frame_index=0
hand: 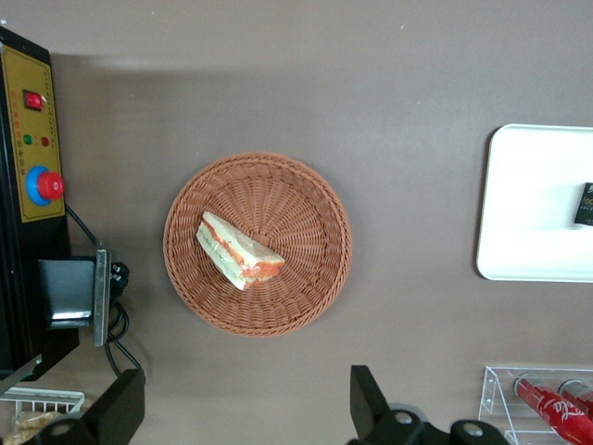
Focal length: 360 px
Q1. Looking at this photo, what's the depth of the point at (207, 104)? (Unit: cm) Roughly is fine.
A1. 58

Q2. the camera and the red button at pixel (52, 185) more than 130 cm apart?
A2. No

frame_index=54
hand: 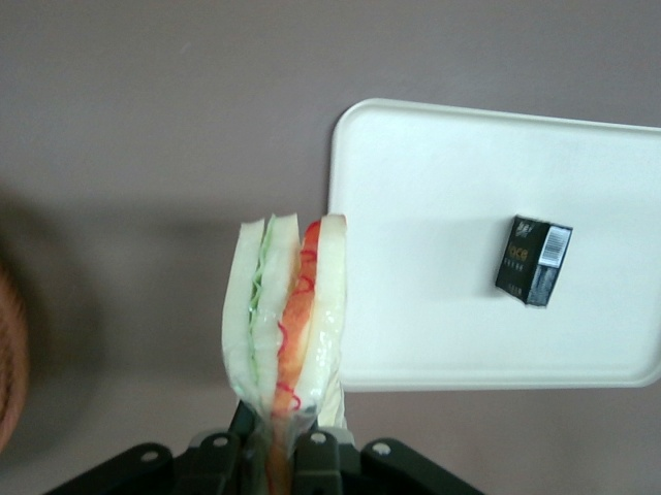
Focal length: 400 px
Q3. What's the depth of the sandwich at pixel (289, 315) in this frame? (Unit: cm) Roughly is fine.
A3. 14

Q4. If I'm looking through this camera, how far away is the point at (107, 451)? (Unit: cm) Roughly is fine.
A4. 37

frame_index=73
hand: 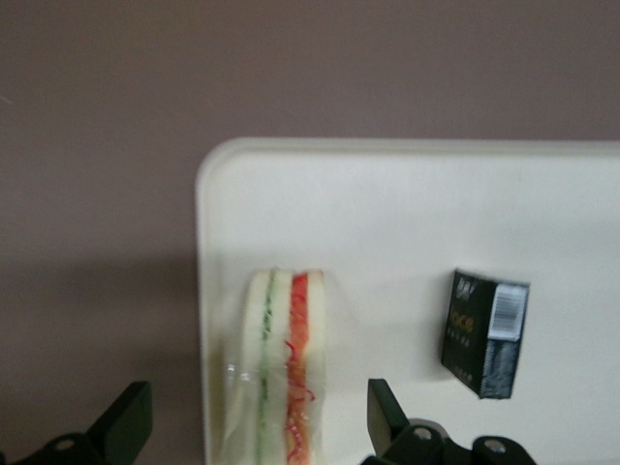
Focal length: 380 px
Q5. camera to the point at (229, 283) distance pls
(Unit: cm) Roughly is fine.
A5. 26

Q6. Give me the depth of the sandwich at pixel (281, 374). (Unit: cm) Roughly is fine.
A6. 21

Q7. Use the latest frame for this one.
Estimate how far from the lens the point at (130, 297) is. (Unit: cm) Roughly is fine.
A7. 25

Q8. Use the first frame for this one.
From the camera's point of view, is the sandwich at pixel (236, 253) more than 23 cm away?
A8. Yes

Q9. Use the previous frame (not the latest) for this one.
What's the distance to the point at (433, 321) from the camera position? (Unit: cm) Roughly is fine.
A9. 39

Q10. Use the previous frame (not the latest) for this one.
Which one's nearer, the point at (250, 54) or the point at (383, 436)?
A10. point at (250, 54)

